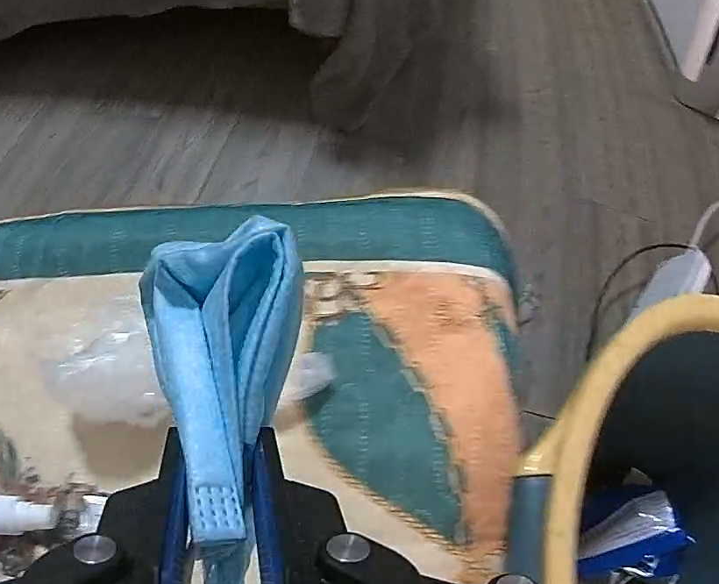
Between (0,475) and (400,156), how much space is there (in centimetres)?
58.1

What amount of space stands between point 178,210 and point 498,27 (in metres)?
0.775

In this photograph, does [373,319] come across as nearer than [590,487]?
Yes

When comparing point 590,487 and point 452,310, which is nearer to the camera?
point 452,310

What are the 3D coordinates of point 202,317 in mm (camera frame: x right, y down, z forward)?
(-35, 6, 118)

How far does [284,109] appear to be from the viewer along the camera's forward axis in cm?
72.7

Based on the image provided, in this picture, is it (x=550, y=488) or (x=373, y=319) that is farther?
(x=373, y=319)

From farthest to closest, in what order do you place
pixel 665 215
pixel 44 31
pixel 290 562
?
pixel 44 31 → pixel 665 215 → pixel 290 562

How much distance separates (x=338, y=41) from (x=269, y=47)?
23.3 centimetres

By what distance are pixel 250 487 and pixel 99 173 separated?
68.3 cm

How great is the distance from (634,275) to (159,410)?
0.575 meters

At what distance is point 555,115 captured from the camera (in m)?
0.746

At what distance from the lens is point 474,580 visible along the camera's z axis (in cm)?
22.4

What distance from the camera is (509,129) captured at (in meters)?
0.722

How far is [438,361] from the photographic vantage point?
0.932 feet

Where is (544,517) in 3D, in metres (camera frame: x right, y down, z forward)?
(0.084, 0.092, 0.207)

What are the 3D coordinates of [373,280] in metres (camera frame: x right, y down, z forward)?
(0.008, -0.007, 0.304)

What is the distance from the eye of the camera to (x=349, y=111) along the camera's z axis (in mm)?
699

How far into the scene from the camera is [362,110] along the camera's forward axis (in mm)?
709

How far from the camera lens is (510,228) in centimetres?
63.4

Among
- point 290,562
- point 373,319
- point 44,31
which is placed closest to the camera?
point 290,562

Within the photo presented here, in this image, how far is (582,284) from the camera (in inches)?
23.54

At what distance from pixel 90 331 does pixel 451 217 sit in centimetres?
22.0
